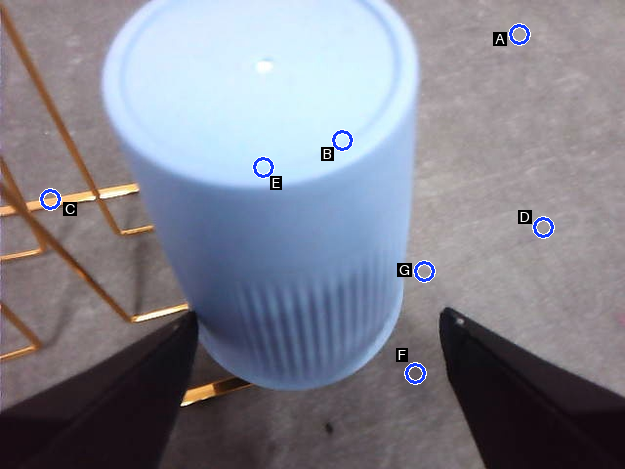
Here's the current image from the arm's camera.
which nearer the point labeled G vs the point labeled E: The point labeled E.
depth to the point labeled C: 0.26 meters.
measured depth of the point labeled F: 0.21 meters.
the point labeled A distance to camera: 0.40 meters.
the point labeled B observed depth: 0.08 meters.
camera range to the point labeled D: 0.27 meters.
